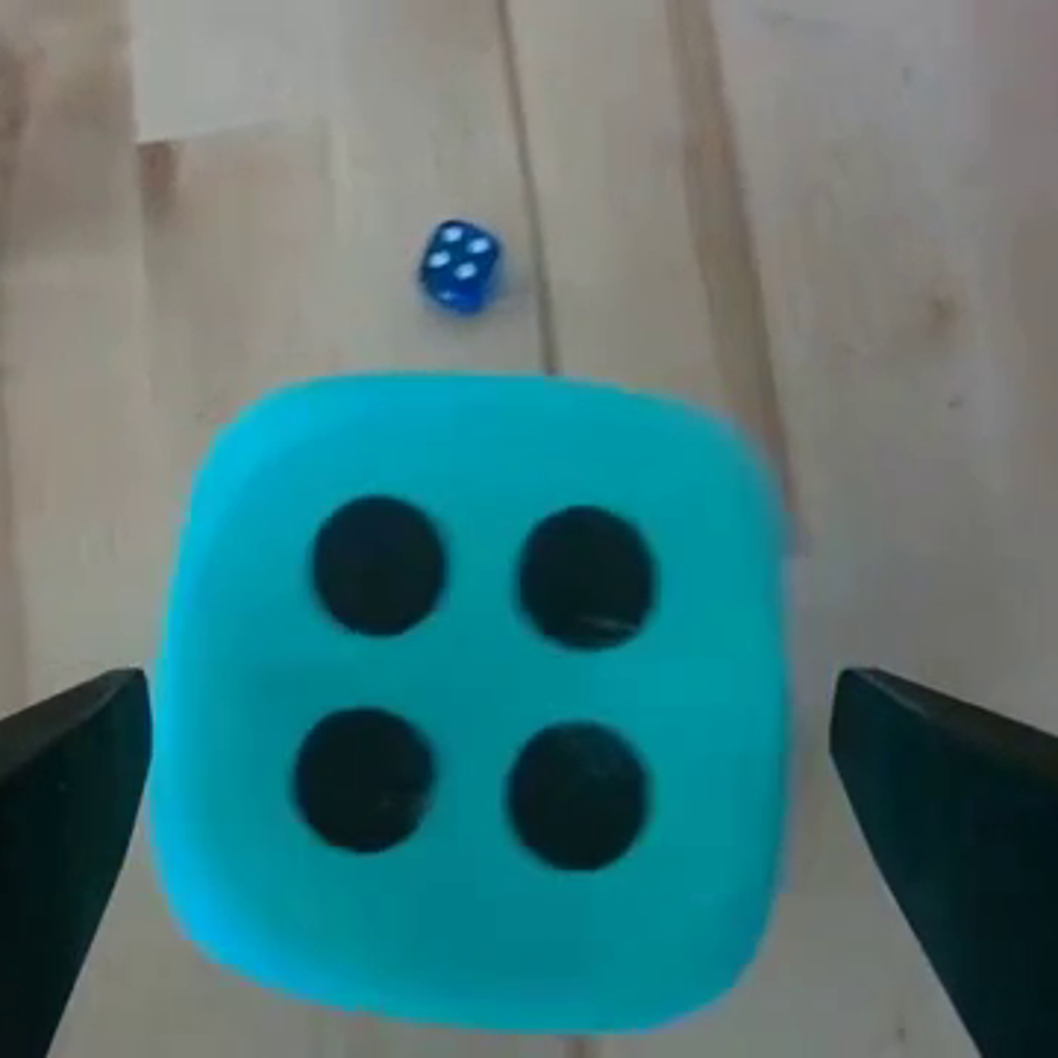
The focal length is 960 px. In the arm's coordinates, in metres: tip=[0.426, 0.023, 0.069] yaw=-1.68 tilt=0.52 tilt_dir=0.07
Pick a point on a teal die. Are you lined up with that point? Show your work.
Teal die: pixel (474, 706)
Going straight down, the gripper lands at: (498, 703)
Offset right in the image: about -0.003 m
Offset up in the image: about 0.000 m
Image right, in the arm's axes = (cos(yaw), sin(yaw)) = (cos(-1.68), sin(-1.68)) = (-0.109, -0.994)
Image up, in the arm's axes = (-sin(yaw), cos(yaw)) = (0.994, -0.109)
Move = offset right * image right + offset up * image up = -0.003 * (-0.109, -0.994) + 0.000 * (0.994, -0.109) = (0.000, 0.003) m
Goal = tip + move = (0.426, 0.023) + (0.000, 0.003) = (0.426, 0.026) m
Distance to move = sqrt(0.000^2 + 0.003^2) = 0.003 m
Lined up (within 0.02 m)? 0.003 < 0.02, so yes
